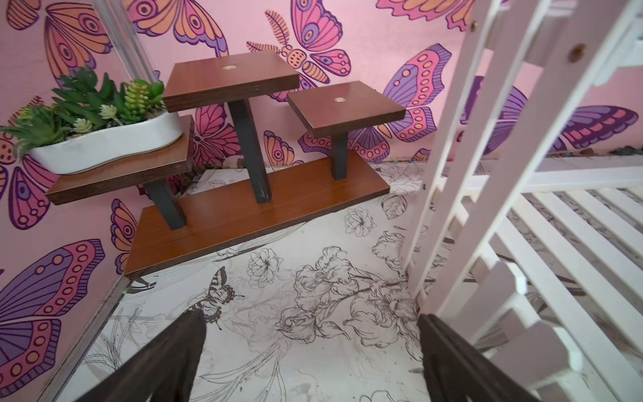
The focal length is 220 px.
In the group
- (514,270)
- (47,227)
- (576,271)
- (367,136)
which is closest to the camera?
(514,270)

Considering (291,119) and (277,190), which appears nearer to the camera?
(277,190)

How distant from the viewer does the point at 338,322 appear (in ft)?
0.925

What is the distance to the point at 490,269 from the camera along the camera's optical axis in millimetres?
162

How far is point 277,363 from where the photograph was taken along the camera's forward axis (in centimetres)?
25.7

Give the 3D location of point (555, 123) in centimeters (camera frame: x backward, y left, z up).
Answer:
(-10.5, -11.4, 3.2)

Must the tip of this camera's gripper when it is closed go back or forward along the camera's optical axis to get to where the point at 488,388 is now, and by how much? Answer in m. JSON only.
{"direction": "back", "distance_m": 0.033}

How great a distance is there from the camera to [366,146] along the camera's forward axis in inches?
20.47

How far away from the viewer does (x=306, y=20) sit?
382 mm

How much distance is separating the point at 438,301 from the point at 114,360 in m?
0.377

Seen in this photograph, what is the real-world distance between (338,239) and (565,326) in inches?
10.13

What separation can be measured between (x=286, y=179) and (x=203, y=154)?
246 millimetres

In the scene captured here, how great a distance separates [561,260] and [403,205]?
0.780 ft

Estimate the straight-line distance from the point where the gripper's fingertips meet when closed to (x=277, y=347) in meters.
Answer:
0.213

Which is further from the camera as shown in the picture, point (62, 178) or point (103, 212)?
point (103, 212)

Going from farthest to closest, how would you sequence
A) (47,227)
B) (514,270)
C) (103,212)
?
1. (103,212)
2. (47,227)
3. (514,270)

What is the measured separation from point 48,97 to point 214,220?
273mm

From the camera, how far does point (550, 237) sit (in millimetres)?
195

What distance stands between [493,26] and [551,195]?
182mm

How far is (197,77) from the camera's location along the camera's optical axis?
0.880 ft

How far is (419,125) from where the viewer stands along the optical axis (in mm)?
485

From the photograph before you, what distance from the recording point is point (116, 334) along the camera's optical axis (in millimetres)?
293

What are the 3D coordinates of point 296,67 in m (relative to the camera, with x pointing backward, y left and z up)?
(-0.425, 0.027, 0.228)

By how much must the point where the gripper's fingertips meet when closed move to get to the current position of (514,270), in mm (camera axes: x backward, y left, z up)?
(-40, -123, 9)

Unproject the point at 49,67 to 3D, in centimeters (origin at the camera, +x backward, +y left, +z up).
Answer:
(-32.6, 38.0, 17.6)

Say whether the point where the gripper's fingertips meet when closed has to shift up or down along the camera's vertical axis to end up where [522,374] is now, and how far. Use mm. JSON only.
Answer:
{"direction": "down", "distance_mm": 45}

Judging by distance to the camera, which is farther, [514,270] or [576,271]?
[576,271]
